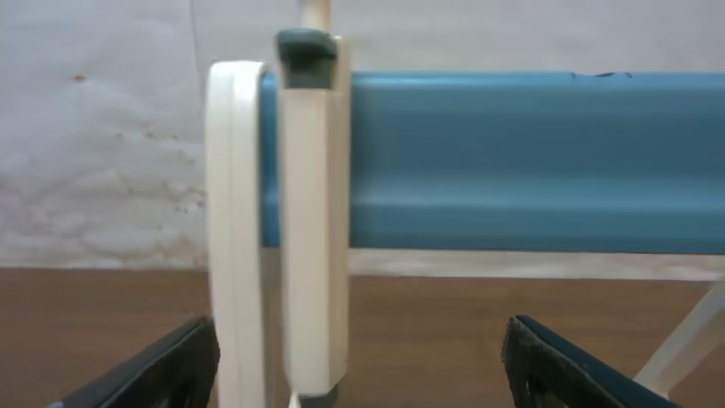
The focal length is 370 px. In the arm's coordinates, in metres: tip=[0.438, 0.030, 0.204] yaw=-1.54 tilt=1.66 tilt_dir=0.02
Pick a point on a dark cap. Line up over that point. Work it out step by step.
Dark cap: pixel (307, 61)
Where the gripper would land: below the picture
Offset right in the picture ≈ -0.017 m
Offset up in the picture ≈ 0.050 m
Picture right, in the arm's axes = (cos(yaw), sin(yaw)) = (cos(-1.54), sin(-1.54)) = (0.031, -1.000)
Picture up, in the arm's axes = (-sin(yaw), cos(yaw)) = (1.000, 0.031)
Move = offset right * picture right + offset up * picture up = -0.017 * (0.031, -1.000) + 0.050 * (1.000, 0.031) = (0.049, 0.019) m
Goal = tip + move = (0.438, 0.030) + (0.049, 0.019) = (0.487, 0.049) m
Distance to move = sqrt(0.049^2 + 0.019^2) = 0.053 m
Lined up to begin with (within 0.02 m)? 0.053 >= 0.02, so no
